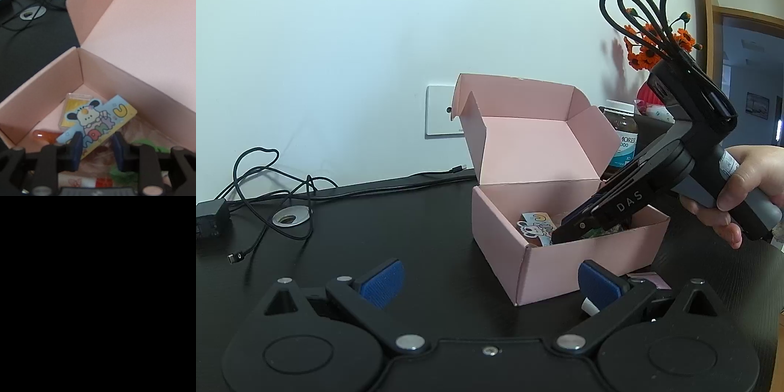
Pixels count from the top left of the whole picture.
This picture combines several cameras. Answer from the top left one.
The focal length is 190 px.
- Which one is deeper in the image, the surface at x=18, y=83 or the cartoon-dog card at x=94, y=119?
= surface at x=18, y=83
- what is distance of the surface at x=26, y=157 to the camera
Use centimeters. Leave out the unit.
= 8.6
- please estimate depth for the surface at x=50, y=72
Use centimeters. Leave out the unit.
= 18.0
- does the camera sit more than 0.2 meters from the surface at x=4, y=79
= yes
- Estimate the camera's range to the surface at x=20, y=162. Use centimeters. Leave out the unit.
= 7.7
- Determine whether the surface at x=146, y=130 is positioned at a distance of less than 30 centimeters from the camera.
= yes
